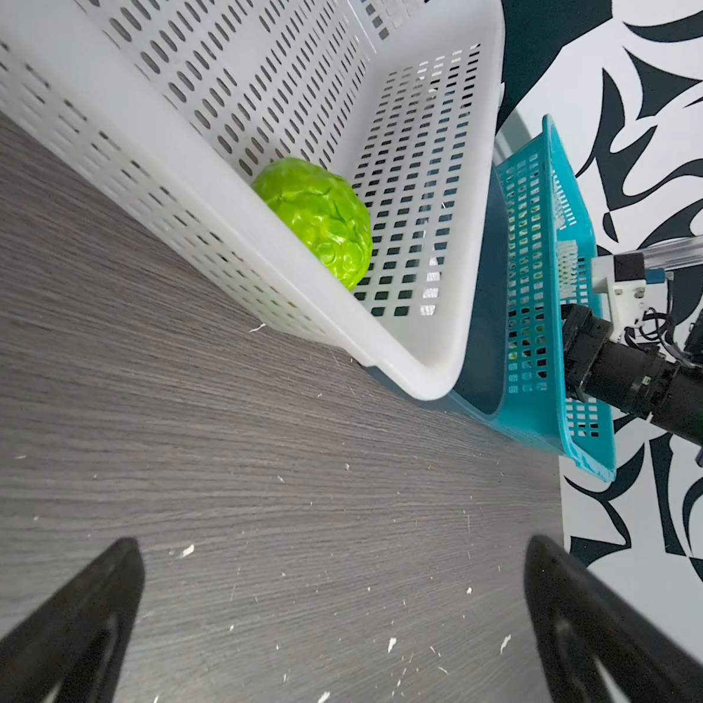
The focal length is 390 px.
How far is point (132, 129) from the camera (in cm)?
8.3
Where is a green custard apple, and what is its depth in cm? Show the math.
Location: (317, 203)
Edge pixels: (277, 161), (370, 260)
Span in pixels = √((370 - 277)² + (260 - 161)²) = 136 px
Actual span ≈ 6.4 cm
Depth = focal length × actual span / span in pixels = 390 × 6.4 / 136 = 18.4 cm
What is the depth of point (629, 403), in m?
0.363
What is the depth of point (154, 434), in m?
0.179
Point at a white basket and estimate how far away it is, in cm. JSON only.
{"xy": [356, 81], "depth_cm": 33.1}
